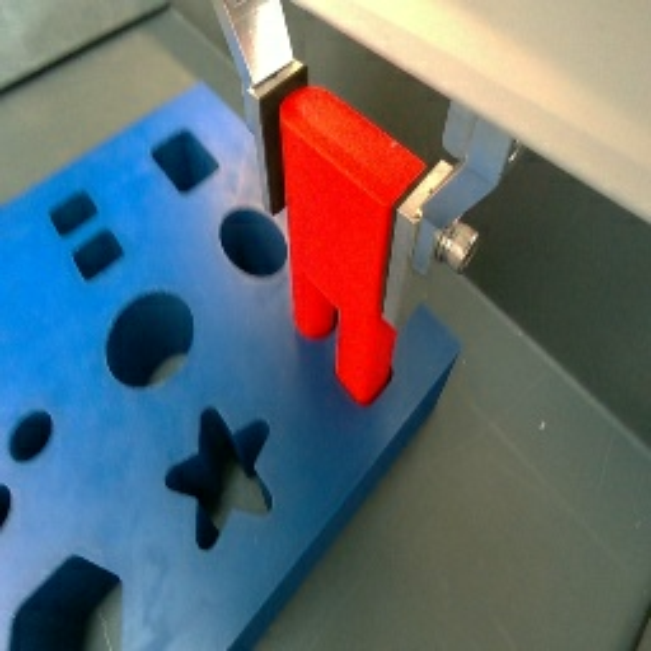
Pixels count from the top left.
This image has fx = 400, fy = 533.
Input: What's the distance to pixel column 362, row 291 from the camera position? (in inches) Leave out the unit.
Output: 5.5
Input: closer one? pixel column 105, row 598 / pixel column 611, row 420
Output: pixel column 105, row 598
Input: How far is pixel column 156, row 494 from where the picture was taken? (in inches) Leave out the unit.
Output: 6.6
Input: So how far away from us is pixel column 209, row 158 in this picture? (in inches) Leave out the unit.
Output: 10.2
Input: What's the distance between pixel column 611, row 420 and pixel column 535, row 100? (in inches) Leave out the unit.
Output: 8.9
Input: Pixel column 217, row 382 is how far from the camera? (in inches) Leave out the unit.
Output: 7.4
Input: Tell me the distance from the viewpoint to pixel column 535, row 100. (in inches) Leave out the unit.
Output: 2.7
